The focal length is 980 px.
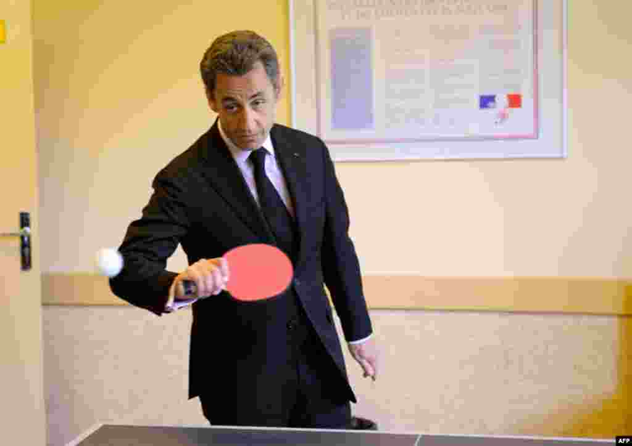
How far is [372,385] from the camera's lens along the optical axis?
12.8ft

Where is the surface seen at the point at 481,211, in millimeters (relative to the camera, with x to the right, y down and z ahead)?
(638, -44, 3762)

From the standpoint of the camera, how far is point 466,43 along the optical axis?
371 centimetres

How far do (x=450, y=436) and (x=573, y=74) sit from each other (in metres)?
1.97

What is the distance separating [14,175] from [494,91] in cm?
189

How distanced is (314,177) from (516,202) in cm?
144

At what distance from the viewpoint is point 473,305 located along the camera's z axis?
377cm

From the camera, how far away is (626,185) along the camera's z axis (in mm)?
3621

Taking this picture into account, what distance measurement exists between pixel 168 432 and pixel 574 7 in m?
2.30

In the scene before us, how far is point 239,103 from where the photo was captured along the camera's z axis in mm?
2279

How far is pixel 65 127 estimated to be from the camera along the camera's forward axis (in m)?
4.12

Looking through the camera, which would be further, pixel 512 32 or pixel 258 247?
pixel 512 32

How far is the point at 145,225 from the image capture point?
2.29 m

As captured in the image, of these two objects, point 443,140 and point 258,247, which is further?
point 443,140

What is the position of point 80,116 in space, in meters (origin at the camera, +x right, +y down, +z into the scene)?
(-0.99, -0.45, 4.09)

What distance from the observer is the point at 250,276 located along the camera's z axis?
7.11 ft

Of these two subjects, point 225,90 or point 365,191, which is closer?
point 225,90

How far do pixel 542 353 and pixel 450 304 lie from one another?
393mm

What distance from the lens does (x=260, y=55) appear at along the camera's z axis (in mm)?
2305

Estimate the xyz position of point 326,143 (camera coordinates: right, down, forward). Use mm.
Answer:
(40, -315, 3854)

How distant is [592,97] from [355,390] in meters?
1.46
